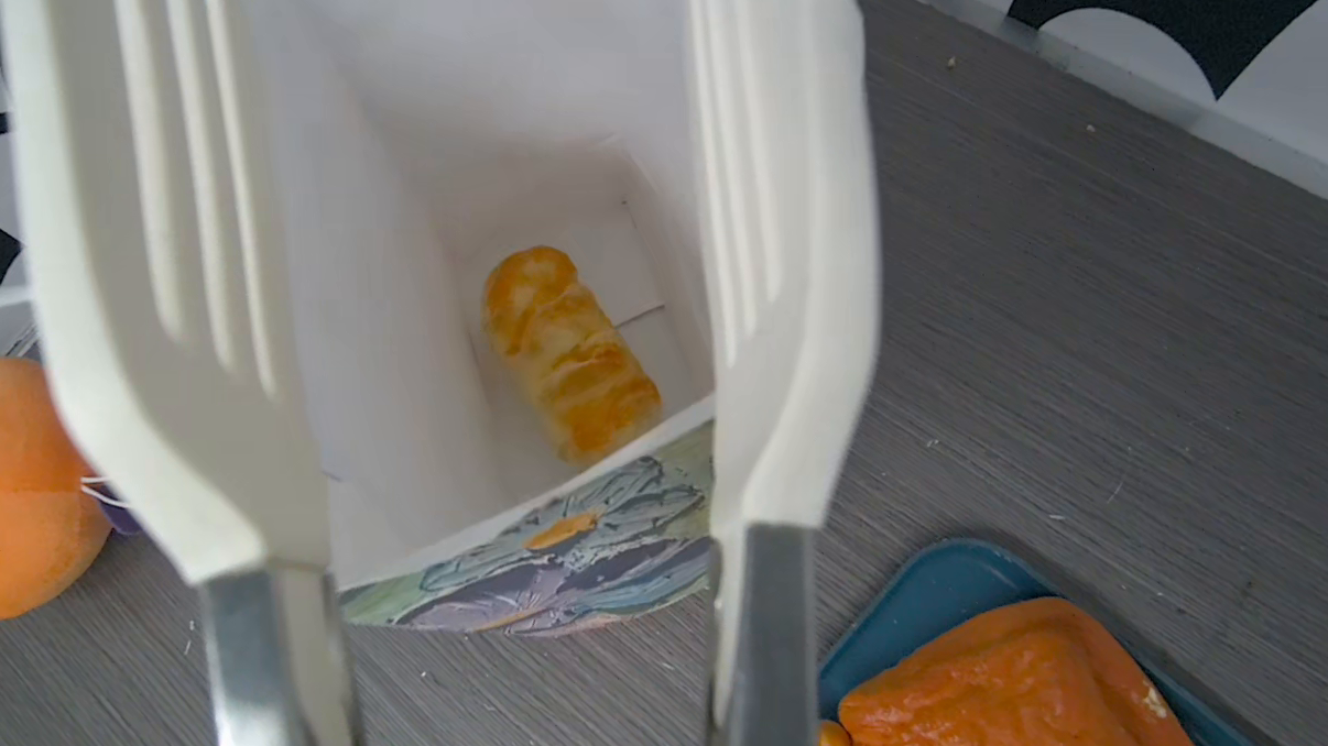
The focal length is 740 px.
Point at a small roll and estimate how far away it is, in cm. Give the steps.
Pixel: (563, 351)
Edge pixels: (517, 381), (611, 323)
Size in pixels = sqrt((611 - 517)**2 + (381 - 323)**2) = 110 px
True size ~ 5.3 cm
Depth = focal length * true size / size in pixels = 740 * 5.3 / 110 = 35.7 cm
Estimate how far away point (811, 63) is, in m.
0.065
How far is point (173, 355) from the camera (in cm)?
6.2
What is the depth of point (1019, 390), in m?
0.369
